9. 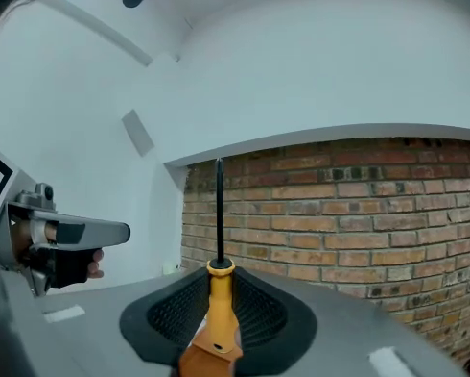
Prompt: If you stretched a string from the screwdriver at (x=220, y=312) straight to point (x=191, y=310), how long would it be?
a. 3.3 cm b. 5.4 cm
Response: a

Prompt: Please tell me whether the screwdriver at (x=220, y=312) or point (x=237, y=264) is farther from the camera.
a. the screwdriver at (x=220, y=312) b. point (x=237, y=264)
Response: b

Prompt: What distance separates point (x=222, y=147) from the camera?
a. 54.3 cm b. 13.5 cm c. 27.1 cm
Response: a

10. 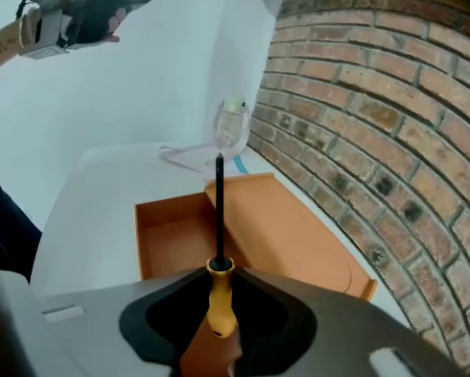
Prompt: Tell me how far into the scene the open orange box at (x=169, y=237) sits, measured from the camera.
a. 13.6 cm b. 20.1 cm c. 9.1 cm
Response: b

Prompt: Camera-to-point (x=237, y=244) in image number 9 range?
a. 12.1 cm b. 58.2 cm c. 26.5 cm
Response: b

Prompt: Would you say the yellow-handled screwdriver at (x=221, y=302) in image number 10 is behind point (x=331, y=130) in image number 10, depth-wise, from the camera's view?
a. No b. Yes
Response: a

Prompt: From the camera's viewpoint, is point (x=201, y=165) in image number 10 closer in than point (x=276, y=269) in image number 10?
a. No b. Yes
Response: a

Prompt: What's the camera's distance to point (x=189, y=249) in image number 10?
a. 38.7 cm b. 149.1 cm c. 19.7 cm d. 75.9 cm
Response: c

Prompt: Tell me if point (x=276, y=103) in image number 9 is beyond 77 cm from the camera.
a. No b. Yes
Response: a

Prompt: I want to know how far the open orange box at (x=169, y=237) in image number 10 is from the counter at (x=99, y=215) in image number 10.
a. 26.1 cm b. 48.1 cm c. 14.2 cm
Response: c

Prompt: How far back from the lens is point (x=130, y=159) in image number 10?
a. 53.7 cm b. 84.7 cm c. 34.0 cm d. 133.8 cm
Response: c

